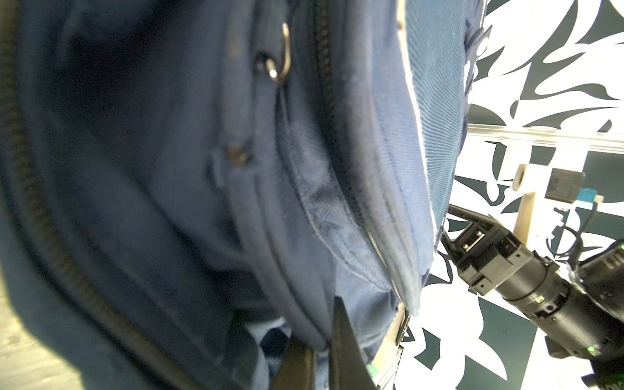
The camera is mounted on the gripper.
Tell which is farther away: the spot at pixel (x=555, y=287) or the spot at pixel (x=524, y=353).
the spot at pixel (x=524, y=353)
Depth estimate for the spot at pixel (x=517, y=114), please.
61.5 cm
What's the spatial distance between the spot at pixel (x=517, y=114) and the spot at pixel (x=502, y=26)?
32.6 cm
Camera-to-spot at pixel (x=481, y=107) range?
63.3 cm
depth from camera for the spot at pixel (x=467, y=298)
67.5 cm
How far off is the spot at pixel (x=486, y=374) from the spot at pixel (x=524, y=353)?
11.6 cm
